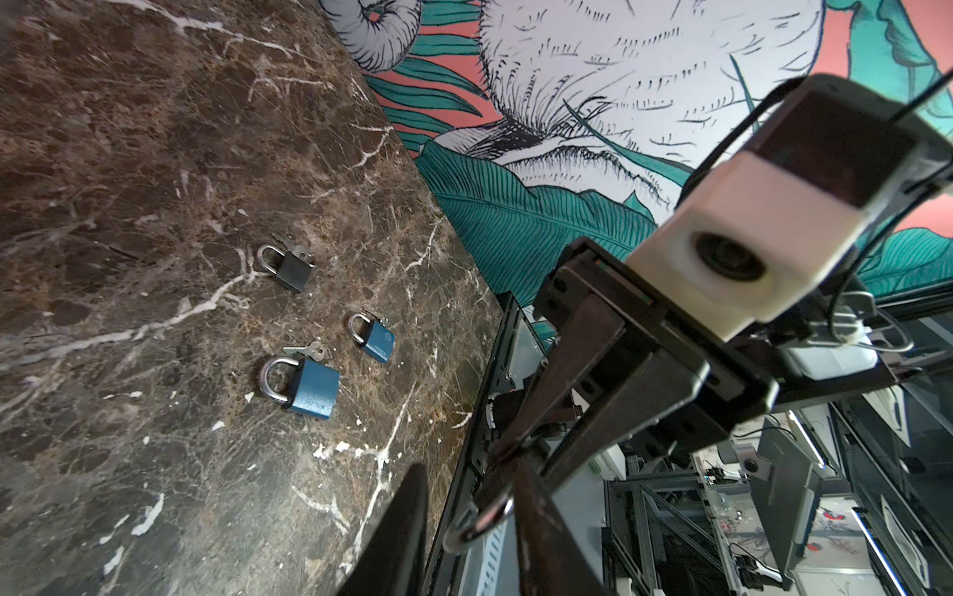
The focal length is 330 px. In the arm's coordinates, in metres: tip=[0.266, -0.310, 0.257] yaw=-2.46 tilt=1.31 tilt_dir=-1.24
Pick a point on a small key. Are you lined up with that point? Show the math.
Small key: at (309, 350)
Going straight down, the gripper lands at: (156, 533)
Error right in the image ≈ 0.058 m
Error up in the image ≈ 0.143 m
Image right, in the arm's axes = (cos(yaw), sin(yaw)) = (cos(-2.46), sin(-2.46)) = (-0.777, -0.630)
Image up, in the arm's axes = (-sin(yaw), cos(yaw)) = (0.630, -0.777)
Move = error right × image right + error up × image up = 0.058 × (-0.777, -0.630) + 0.143 × (0.630, -0.777) = (0.045, -0.148) m
Goal = tip + move = (0.266, -0.310) + (0.045, -0.148) = (0.311, -0.458) m
Length of the move = √(0.045² + (-0.148)²) = 0.155 m
Lined up (within 0.02 m)? 0.155 ≥ 0.02, so no
